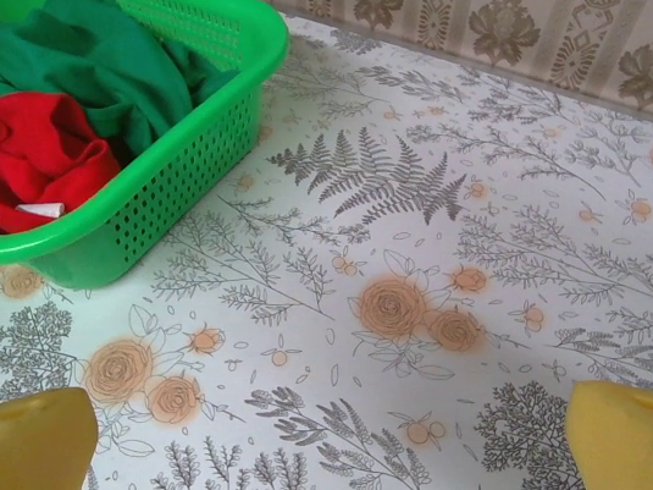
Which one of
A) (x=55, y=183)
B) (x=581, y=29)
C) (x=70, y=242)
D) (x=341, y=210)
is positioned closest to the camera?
(x=70, y=242)

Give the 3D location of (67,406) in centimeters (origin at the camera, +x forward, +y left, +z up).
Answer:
(8.6, 4.7, -2.9)

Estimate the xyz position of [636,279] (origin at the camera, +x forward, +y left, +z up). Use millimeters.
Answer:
(313, -205, -23)

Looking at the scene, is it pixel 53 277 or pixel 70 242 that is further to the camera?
pixel 53 277

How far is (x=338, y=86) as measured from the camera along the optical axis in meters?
0.44

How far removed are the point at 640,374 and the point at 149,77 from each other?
1.206 feet

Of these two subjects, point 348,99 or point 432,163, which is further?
point 348,99

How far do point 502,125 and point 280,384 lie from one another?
0.28 m

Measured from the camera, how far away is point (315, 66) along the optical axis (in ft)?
1.51

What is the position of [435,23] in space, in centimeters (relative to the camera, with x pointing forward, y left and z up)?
(48.2, -11.2, 22.9)

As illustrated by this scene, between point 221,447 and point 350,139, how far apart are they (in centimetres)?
25.4

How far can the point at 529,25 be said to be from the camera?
43.2cm

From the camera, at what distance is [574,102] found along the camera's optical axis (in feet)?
1.37

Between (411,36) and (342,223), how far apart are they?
0.28 meters

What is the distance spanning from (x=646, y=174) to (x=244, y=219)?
12.29 inches

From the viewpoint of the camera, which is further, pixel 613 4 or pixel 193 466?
pixel 613 4

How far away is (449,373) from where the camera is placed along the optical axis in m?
0.28

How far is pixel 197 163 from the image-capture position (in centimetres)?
31.8

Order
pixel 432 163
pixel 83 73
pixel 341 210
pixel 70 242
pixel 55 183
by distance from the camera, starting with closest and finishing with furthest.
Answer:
pixel 70 242 < pixel 55 183 < pixel 83 73 < pixel 341 210 < pixel 432 163

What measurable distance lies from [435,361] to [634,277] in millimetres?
149

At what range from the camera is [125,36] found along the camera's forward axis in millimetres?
354

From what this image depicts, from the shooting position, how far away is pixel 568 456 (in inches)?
9.98

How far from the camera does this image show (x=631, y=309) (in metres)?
0.30
